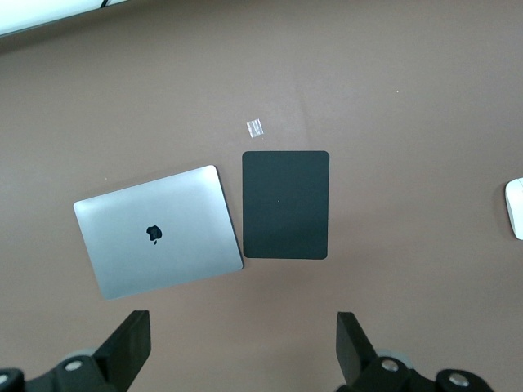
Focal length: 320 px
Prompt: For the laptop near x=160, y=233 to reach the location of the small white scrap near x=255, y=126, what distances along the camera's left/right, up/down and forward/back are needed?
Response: right 7.2 in, up 7.9 in, back 0.8 in

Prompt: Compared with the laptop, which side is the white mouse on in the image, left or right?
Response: right

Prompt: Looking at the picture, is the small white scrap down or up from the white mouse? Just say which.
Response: up

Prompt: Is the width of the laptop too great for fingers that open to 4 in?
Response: yes

